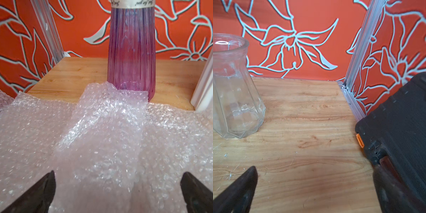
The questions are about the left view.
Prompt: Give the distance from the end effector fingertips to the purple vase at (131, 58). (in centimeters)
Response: 17 centimeters

